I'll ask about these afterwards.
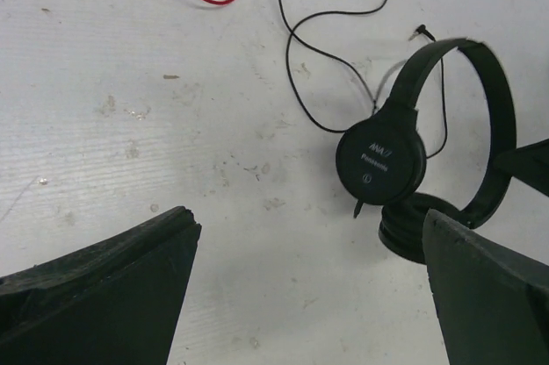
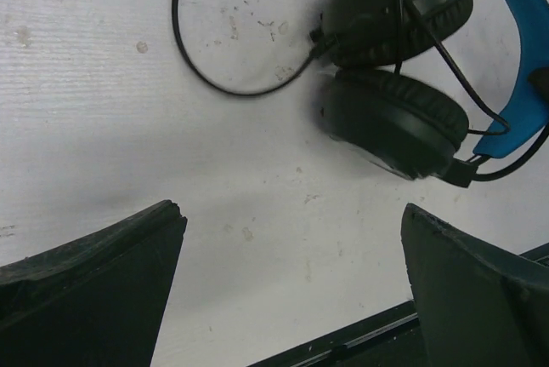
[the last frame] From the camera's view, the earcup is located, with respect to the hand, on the right.
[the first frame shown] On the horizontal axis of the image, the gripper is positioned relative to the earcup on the left.
